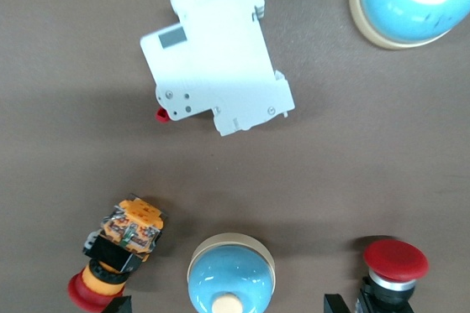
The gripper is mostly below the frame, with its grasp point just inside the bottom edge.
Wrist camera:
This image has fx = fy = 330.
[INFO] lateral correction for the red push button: Right
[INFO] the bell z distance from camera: 207 millimetres
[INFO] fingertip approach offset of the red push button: 36 millimetres
